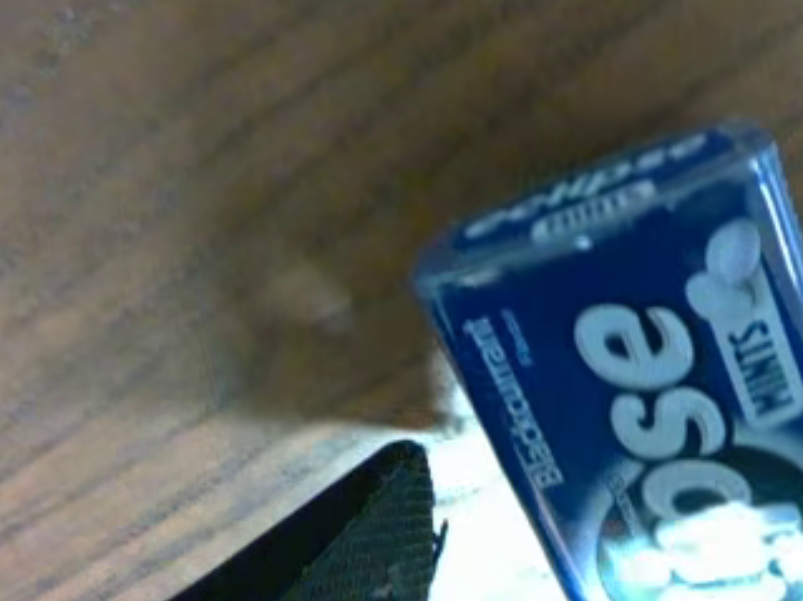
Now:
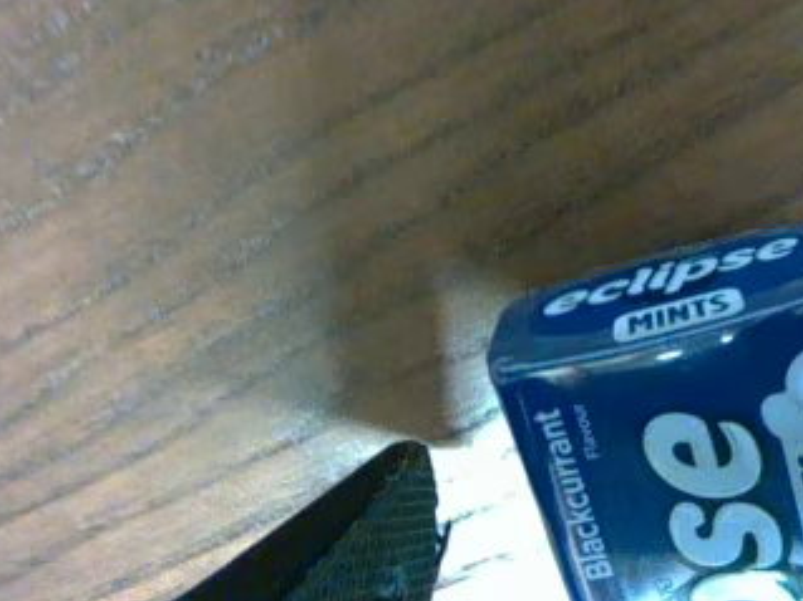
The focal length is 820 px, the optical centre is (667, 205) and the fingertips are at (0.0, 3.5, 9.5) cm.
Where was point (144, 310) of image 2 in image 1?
[36, 293]
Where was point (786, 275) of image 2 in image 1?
[695, 161]
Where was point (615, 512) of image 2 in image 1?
[556, 415]
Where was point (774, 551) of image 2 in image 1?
[717, 434]
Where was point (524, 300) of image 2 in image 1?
[445, 229]
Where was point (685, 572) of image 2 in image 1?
[633, 466]
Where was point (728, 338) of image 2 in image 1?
[643, 222]
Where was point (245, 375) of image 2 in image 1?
[153, 348]
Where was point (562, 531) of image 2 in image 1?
[507, 442]
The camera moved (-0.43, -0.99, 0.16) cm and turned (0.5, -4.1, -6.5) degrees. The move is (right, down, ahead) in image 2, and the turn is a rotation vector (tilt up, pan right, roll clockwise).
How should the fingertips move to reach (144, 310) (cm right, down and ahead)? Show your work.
In image 1: (36, 293)
Lens distortion: small
Without the rotation = (36, 293) rotated by (-0.5, 4.1, 6.5) degrees = (118, 230)
Disparity in y = 230 − 310 = -80 px
Pixels from centre = 230 − 205 = 25 px
Depth = (focal length × move down − pixels from centre × move ahead) / disparity = (820 × (-0.99) − 25 × 0.16) / (-80) = (-811.8 − 4) / (-80) = -815.8 / (-80) = 10.2 cm
Right of the camera = (x − centre x) × depth / focal length = (144 − 667) × 10.2 / 820 = -6.5 cm
Down from the camera = (y − centre y) × depth / focal length = (310 − 205) × 10.2 / 820 = 1.3 cm
Offset = (right, down, depth) − fingertips = (-6.5, 1.3, 10.2) − (0.0, 3.5, 9.5) = (-6.5, -2.2, 0.7) cm
Is that point where the fingertips would close? no
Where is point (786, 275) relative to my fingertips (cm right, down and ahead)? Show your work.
In image 1: (695, 161)
Lens distortion: small
Without the rotation = (695, 161) rotated by (-0.5, 4.1, 6.5) degrees = (758, 175)
Disparity in y = 175 − 275 = -100 px
Pixels from centre = 175 − 205 = -30 px
Depth = (focal length × move down − pixels from centre × move ahead) / disparity = (820 × (-0.99) − (-30) × 0.16) / (-100) = (-811.8 − (-4.8)) / (-100) = -807 / (-100) = 8.1 cm
Right of the camera = (x − centre x) × depth / focal length = (786 − 667) × 8.1 / 820 = 1.2 cm
Down from the camera = (y − centre y) × depth / focal length = (275 − 205) × 8.1 / 820 = 0.7 cm
Offset = (right, down, depth) − fingertips = (1.2, 0.7, 8.1) − (0.0, 3.5, 9.5) = (1.2, -2.8, -1.4) cm
Is that point where the fingertips would close? no
